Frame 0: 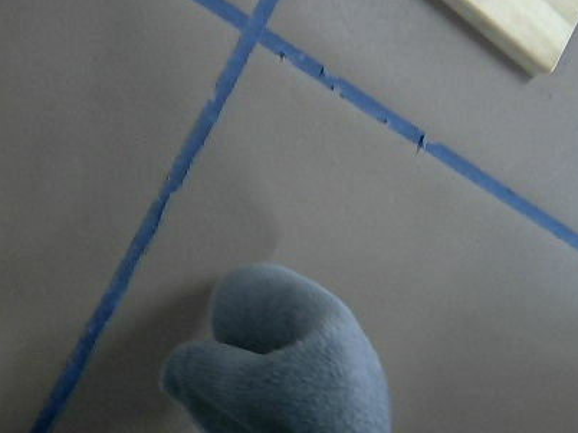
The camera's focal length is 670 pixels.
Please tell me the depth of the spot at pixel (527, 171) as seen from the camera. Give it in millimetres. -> Close to 454 mm.
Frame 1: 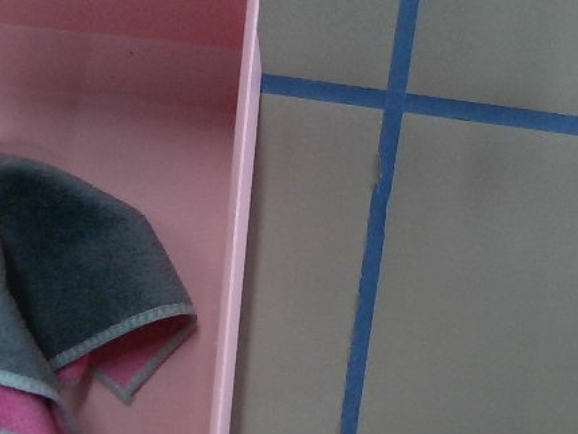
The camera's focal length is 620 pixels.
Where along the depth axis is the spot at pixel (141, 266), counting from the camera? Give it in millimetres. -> Close to 328 mm.
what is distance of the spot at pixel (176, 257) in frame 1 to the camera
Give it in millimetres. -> 350 mm or so.
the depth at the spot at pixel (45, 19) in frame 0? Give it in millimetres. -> It's about 340 mm away.
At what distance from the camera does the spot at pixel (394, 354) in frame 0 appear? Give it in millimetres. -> Close to 429 mm.
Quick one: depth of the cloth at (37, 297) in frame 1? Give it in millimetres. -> About 334 mm from the camera.
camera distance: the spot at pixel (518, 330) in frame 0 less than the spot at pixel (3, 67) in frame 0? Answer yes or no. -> No.
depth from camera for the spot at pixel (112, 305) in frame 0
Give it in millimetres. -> 364 mm or so.
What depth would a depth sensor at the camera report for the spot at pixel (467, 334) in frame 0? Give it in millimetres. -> Approximately 448 mm.
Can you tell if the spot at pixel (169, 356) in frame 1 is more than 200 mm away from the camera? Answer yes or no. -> Yes.
